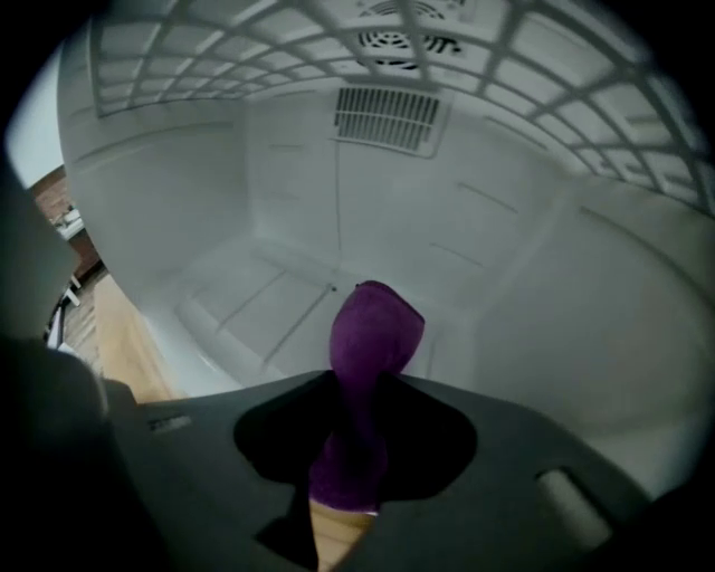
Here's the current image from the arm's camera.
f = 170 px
<question>How far away from the viewer does the white fridge floor near [257, 312] sit?</question>
<answer>16 cm</answer>
<question>what is distance of the point at [429, 301] to the camera</question>
<answer>19 cm</answer>
<question>distance camera the point at [419, 183]</question>
<answer>13 cm</answer>
<question>Let me know the depth of the point at [467, 343].</question>
<answer>17 cm</answer>
